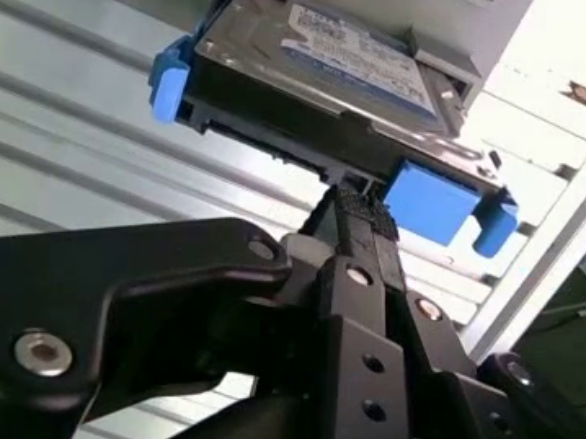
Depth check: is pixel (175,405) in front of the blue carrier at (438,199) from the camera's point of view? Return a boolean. false
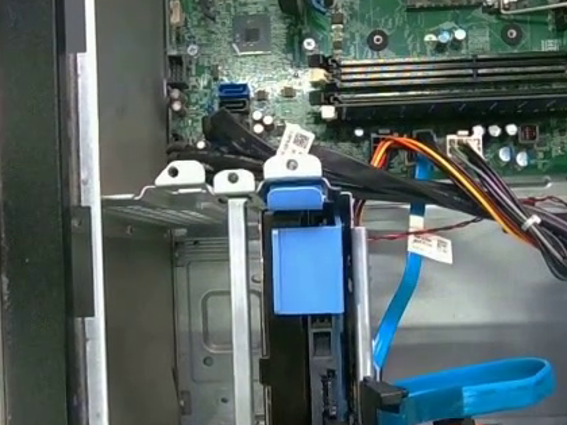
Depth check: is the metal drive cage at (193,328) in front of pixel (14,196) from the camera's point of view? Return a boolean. false
